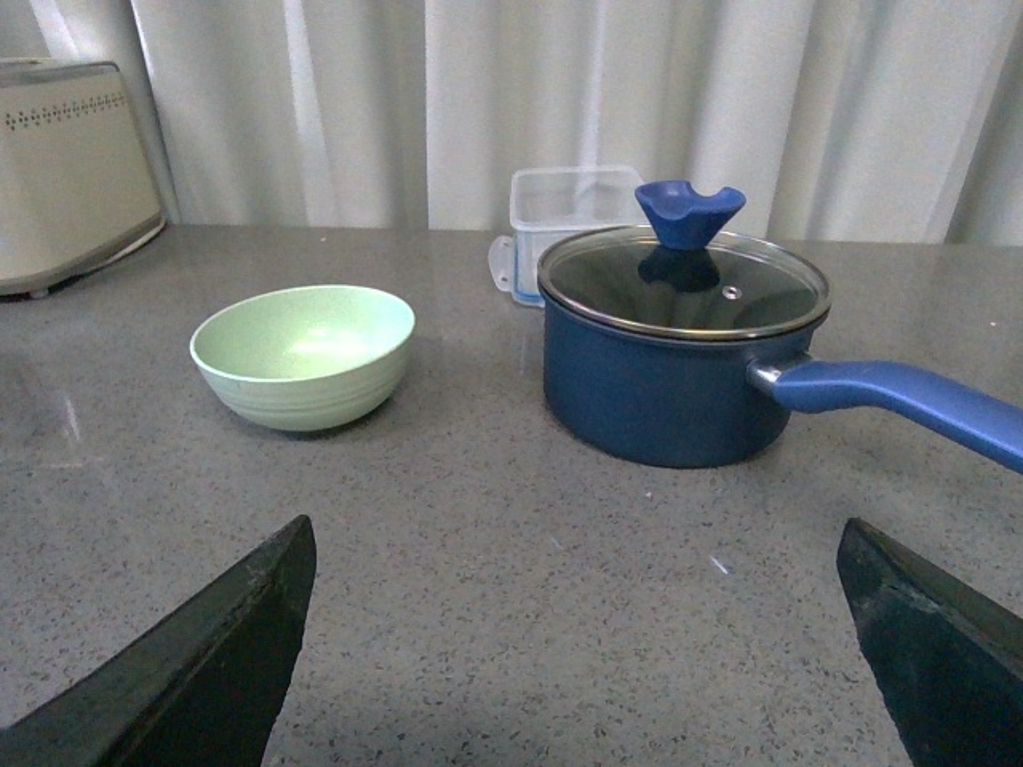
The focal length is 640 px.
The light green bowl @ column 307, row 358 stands 5.4 centimeters high.
